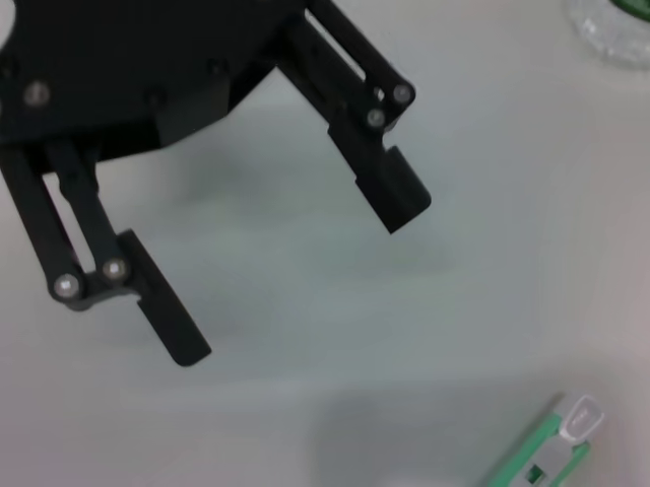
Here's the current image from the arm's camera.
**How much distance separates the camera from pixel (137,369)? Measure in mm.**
208 millimetres

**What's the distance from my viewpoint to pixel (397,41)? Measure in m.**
0.248 metres

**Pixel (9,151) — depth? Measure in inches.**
5.1 inches

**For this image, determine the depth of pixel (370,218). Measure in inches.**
8.8 inches

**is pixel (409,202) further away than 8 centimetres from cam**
yes

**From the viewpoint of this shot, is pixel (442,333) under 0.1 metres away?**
no

